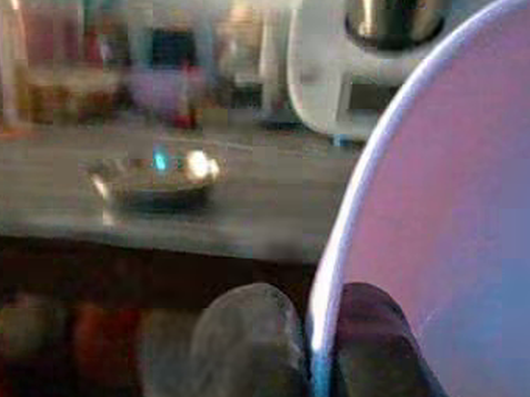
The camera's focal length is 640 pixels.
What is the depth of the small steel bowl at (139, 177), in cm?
61.5
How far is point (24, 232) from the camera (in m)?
0.573
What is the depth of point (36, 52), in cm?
91.9
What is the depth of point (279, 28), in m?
1.037
